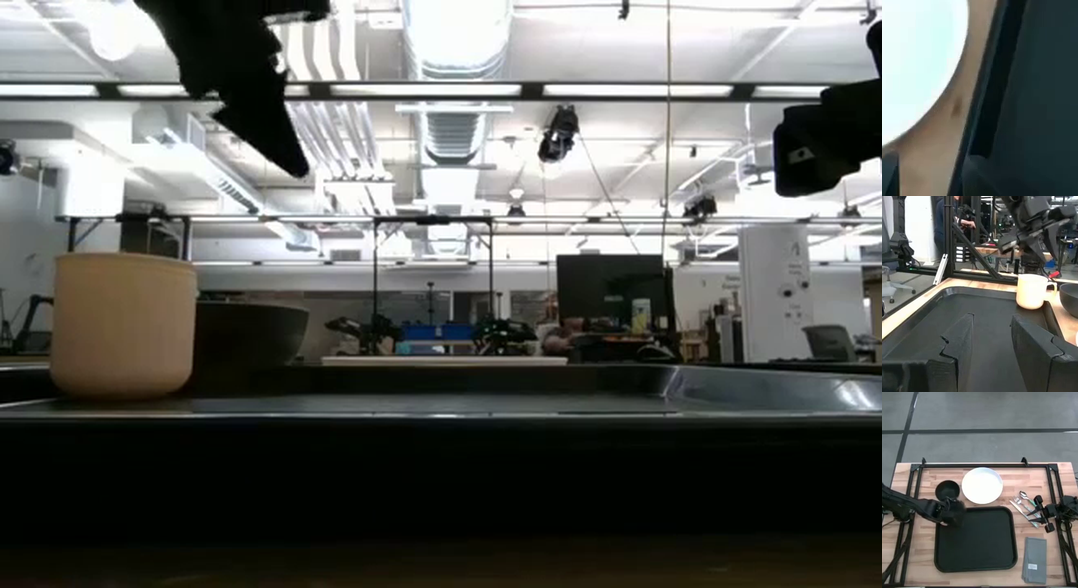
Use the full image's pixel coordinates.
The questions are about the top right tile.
Work out how far the point at (895,11) is from the point at (994,177). (Unit: metres) Roughly 0.357 m.
Does the point at (1062,81) lie beyond 0.2 m of the camera? Yes.
Compute the depth of the point at (994,177) in camera coordinates. (Unit: metres) Roughly 0.087 m.
dist the point at (949,172) to the point at (1062,81)? (Unit: metres) Roughly 0.141 m.
Give me the range from the camera to the point at (1041,177). (Unit: metres) Roughly 0.296 m.
How much farther into the scene does the point at (895,11) lie than the point at (991,155)? (Unit: metres) Roughly 0.085 m.
